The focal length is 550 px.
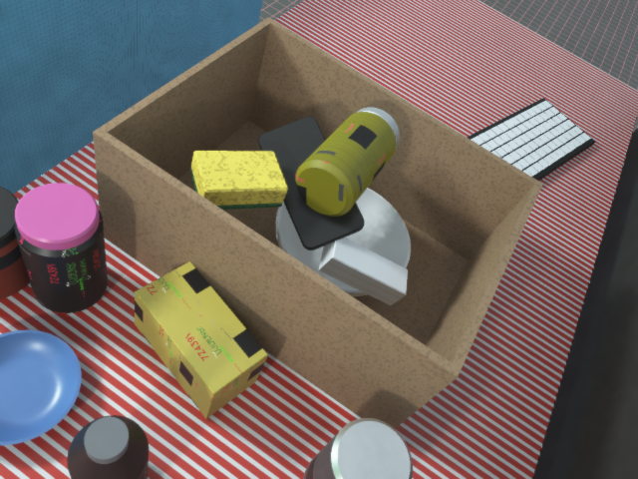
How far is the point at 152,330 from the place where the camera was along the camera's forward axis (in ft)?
1.823

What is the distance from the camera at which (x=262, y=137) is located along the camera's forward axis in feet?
2.070

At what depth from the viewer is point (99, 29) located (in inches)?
41.54

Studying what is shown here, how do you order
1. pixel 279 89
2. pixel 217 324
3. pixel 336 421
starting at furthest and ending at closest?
pixel 279 89
pixel 336 421
pixel 217 324

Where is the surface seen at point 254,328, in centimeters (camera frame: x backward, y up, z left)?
(-59.6, -9.8, 7.0)

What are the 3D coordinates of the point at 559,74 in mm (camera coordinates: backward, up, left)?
(-1159, 350, -511)

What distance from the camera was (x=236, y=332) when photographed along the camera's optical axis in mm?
541

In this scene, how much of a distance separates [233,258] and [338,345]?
0.433ft

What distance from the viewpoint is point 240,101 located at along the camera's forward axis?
753 millimetres

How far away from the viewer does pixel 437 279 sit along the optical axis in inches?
29.10

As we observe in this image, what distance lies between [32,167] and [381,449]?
0.965 meters

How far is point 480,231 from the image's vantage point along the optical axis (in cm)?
73.0

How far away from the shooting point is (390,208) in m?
0.727

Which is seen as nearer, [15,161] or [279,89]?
[279,89]

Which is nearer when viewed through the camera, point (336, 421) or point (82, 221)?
point (82, 221)

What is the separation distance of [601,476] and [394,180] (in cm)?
42.3

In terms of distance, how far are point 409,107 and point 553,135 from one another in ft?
1.488

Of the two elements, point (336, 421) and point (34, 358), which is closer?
point (34, 358)

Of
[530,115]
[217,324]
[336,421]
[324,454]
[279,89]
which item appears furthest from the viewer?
[530,115]

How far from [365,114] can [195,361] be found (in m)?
0.329

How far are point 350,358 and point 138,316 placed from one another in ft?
0.741

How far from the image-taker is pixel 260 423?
56.8 centimetres

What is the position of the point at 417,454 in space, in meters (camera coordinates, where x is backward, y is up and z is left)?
(-0.593, -0.234, -0.107)
